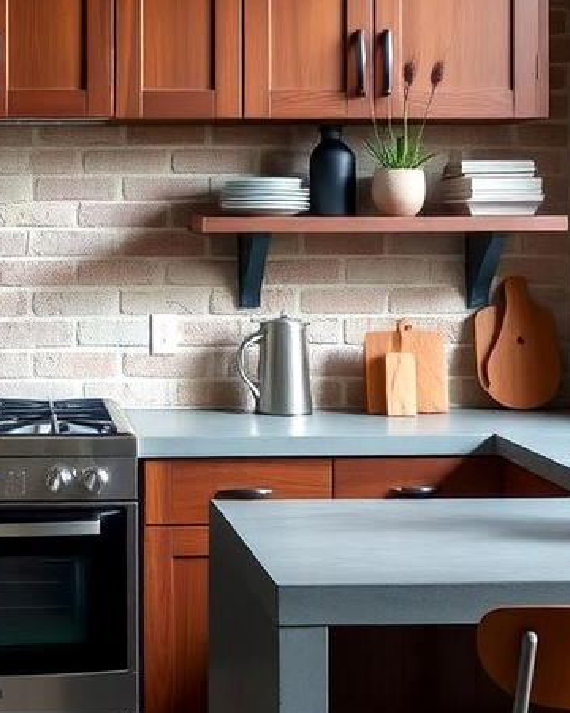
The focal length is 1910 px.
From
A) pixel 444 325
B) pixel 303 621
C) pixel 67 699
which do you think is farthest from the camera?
pixel 444 325

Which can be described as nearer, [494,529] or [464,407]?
[494,529]

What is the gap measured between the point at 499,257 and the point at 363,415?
574 mm

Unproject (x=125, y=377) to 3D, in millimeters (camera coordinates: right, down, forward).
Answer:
(-428, 58, 5126)

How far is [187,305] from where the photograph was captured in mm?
5139

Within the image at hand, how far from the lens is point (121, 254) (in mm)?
5120

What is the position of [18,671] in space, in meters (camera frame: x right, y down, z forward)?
(-0.62, 0.73, 4.39)

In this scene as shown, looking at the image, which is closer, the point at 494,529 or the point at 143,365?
the point at 494,529

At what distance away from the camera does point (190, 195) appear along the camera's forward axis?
5121mm

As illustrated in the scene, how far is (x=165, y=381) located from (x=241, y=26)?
3.23 feet

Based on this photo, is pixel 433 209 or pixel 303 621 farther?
pixel 433 209

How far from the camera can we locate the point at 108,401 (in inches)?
197

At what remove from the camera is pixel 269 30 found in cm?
479

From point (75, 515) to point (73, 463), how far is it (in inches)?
4.8

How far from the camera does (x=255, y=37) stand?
478 centimetres

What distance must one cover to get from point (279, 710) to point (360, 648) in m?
0.50

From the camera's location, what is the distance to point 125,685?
4.42 metres

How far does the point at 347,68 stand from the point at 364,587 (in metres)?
2.55

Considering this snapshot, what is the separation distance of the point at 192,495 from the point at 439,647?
5.19 ft

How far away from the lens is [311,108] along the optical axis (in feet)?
15.8

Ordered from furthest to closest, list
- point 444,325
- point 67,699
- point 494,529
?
point 444,325
point 67,699
point 494,529

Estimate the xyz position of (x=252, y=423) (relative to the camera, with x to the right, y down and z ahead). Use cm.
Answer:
(-8, 17, 480)

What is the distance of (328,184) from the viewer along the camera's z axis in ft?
16.2
